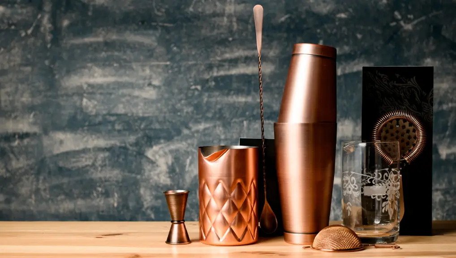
Looking at this picture, how long is the etched glass tumbler at pixel column 371, row 190 (centimeters)? Leave out the unit.
14.9
How far from the camera would you say the etched glass tumbler at pixel column 371, row 190 is (centimeters)? Leave out the unit.
104.0
How long do you think the black box at pixel column 417, row 104 is (centimeters)? Leave out the unit.
27.0
Could you tell me how long the copper cocktail shaker at pixel column 307, row 142 is in the real world (centimeters)? Leave out the unit.
29.4
